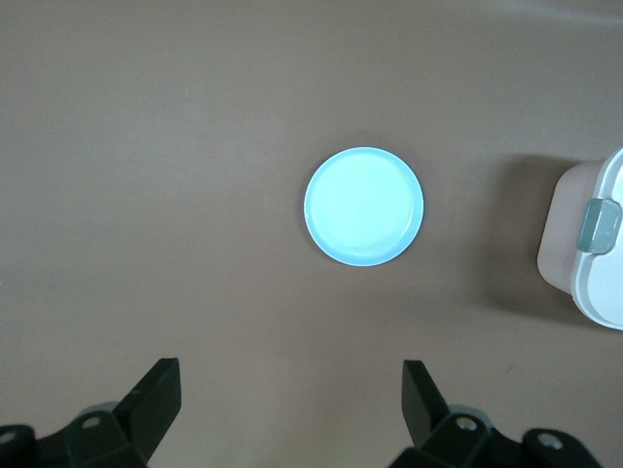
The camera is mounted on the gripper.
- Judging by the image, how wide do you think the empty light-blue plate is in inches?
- around 7.4 inches
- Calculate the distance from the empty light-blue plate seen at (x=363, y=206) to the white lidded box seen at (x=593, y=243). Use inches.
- around 12.0 inches
